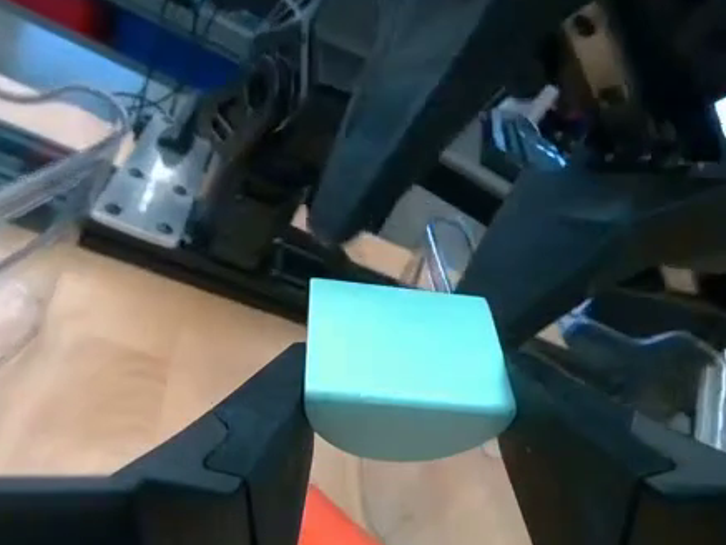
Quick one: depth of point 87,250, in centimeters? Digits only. 30.2
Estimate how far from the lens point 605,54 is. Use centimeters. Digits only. 12.7
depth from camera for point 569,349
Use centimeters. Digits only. 46.6
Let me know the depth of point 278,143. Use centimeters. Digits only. 27.9
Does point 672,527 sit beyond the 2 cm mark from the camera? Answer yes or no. yes
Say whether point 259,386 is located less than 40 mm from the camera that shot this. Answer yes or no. no
